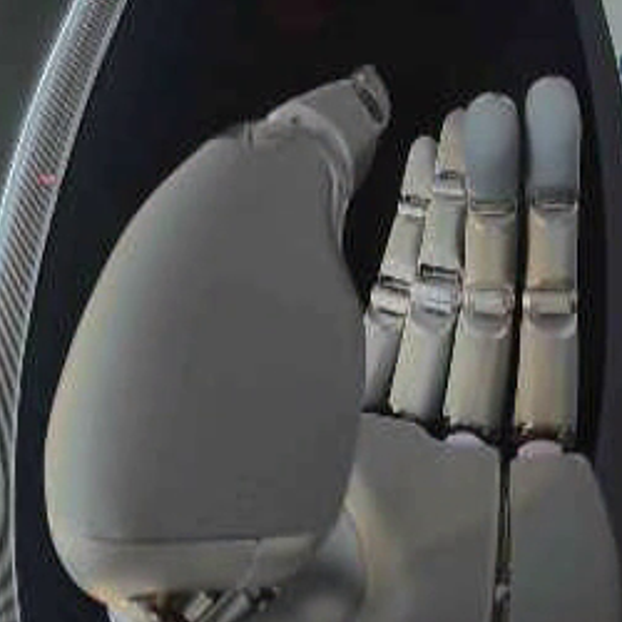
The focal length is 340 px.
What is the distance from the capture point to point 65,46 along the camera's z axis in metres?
0.883

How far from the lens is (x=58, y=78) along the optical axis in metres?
0.886

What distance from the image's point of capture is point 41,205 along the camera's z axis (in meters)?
0.911

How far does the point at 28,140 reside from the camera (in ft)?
2.771

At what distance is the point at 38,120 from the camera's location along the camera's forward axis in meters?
0.859

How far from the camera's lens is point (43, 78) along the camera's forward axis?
84.6 centimetres

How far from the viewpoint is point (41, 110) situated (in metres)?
0.859

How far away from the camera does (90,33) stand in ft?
3.111
